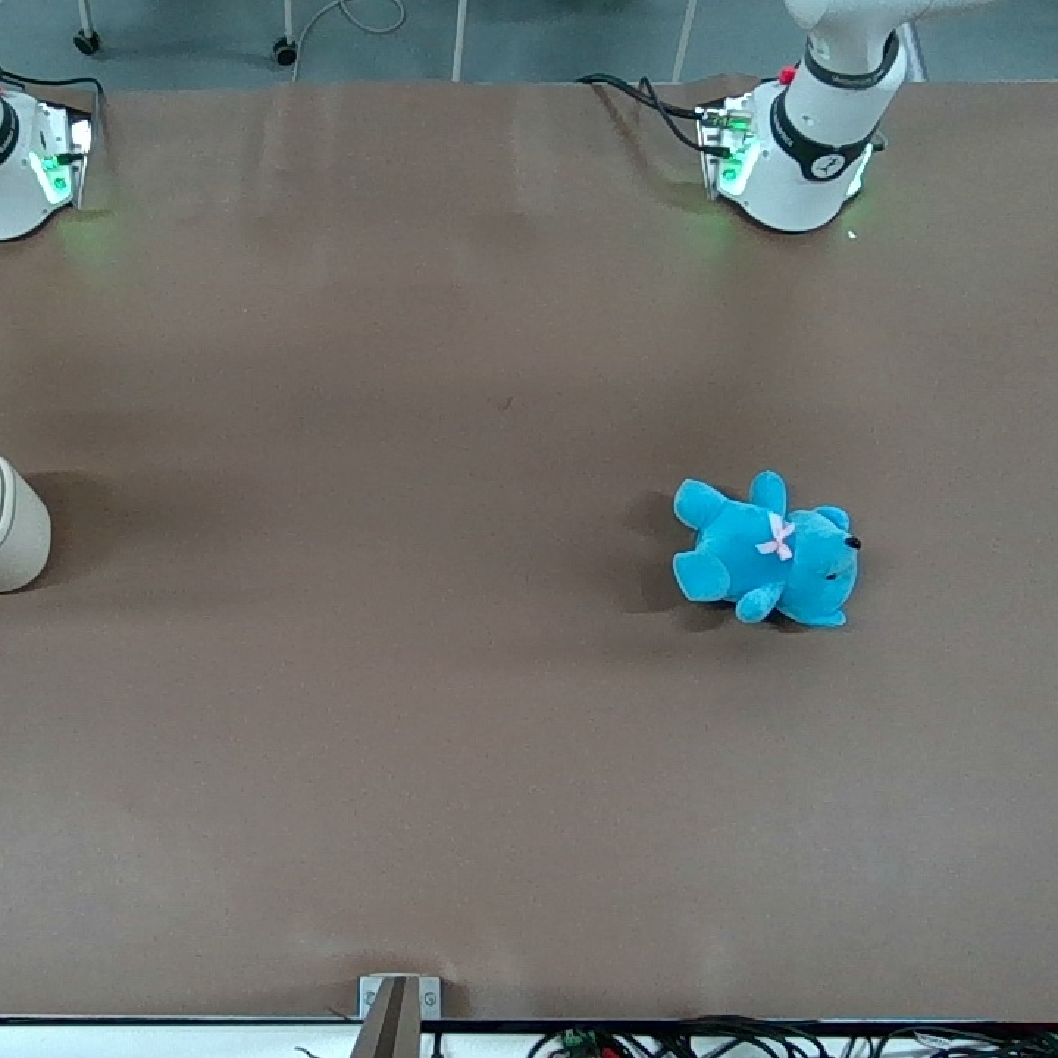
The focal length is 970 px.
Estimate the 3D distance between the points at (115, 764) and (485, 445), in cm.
56.1
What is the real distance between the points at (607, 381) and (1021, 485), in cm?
49.9
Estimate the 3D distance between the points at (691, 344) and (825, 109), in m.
0.297
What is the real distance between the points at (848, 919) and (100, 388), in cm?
103.1
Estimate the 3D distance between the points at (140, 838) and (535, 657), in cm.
46.8
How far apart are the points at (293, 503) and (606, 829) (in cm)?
50.5
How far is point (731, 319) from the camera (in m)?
1.234
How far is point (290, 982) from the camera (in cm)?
97.1
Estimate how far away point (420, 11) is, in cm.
250.9
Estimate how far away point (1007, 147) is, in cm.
132.8
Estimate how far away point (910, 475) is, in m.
1.145
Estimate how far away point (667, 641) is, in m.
1.083
